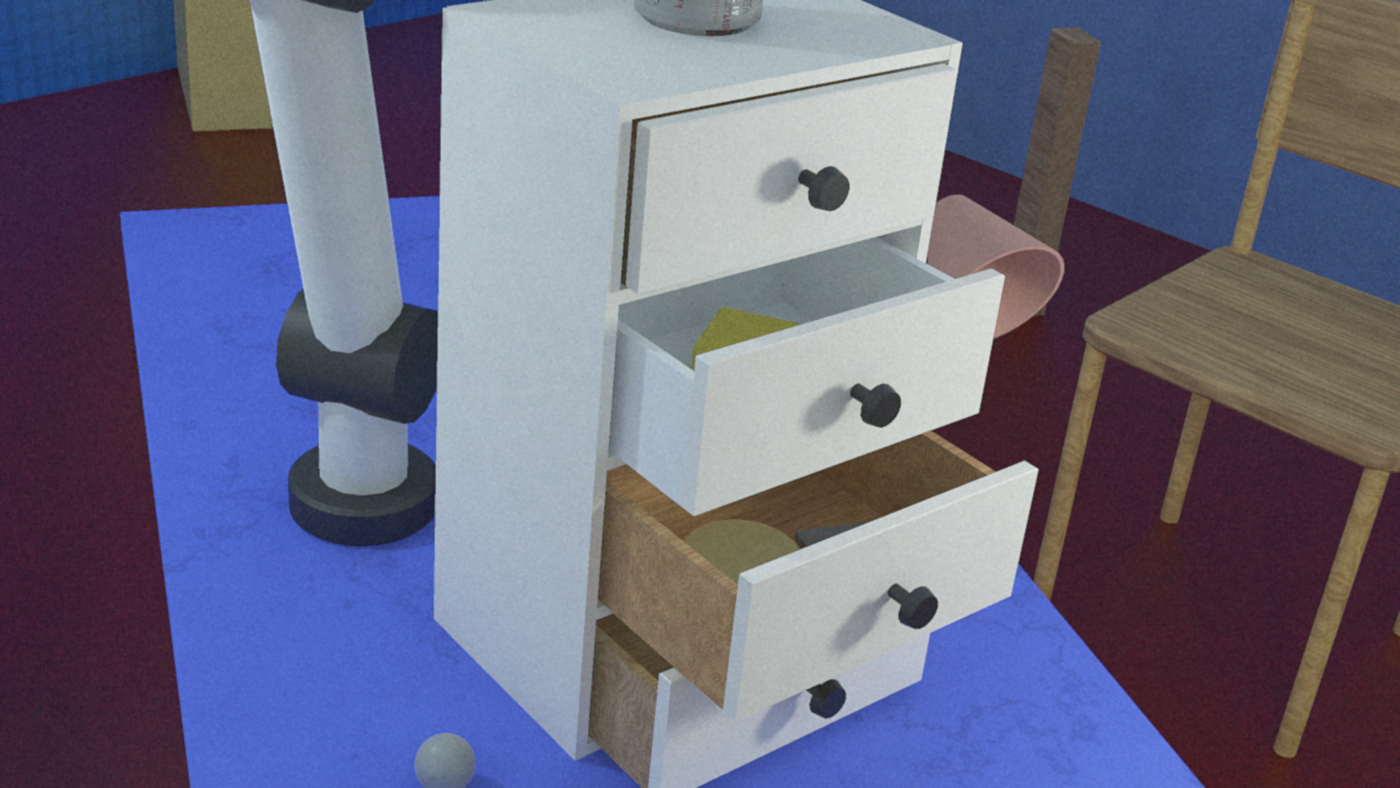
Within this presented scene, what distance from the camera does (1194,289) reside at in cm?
232.5

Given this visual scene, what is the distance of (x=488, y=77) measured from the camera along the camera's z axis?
1046 millimetres

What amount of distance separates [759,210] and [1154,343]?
1257 millimetres

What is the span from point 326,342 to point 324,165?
167mm

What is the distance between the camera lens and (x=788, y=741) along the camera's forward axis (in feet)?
3.914

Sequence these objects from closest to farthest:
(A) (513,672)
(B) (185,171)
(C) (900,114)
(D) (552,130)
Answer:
(D) (552,130) < (C) (900,114) < (A) (513,672) < (B) (185,171)

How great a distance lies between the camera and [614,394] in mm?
1052

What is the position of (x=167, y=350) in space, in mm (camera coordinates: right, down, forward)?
(-501, -41, 1619)

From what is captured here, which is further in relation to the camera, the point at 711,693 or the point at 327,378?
the point at 327,378

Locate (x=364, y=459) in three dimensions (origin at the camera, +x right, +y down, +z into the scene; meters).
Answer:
(-0.265, 0.052, 1.357)

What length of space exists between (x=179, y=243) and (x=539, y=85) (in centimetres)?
93.6

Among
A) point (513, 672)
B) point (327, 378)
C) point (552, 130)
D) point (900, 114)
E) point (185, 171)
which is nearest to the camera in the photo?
point (552, 130)

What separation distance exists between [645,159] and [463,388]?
276 millimetres

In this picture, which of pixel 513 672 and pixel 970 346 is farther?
pixel 513 672

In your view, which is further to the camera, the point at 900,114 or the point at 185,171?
the point at 185,171

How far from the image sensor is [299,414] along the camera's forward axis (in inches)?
60.61

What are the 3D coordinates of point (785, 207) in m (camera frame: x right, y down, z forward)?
(0.052, -0.114, 1.048)

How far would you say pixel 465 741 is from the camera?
1133 millimetres

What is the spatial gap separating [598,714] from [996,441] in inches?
69.83

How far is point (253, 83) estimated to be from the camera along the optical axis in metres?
3.691

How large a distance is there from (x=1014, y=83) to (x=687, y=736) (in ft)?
9.675

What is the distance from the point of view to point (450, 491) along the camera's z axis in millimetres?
1224

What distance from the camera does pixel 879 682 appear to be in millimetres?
1234
